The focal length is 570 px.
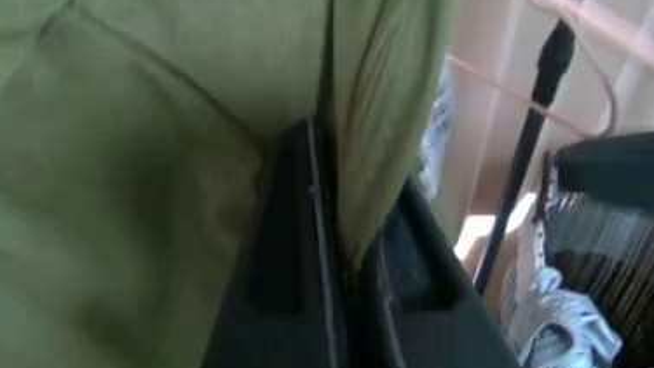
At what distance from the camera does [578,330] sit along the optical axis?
2.858 feet

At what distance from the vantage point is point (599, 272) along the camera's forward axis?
1.240m

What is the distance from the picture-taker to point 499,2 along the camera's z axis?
2.951ft

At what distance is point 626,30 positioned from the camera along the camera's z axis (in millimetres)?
1085

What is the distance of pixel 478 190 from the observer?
123.2 centimetres

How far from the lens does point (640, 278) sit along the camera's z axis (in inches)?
49.13

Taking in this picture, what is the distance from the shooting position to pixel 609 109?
123.5 cm

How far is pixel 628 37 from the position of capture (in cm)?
108.5
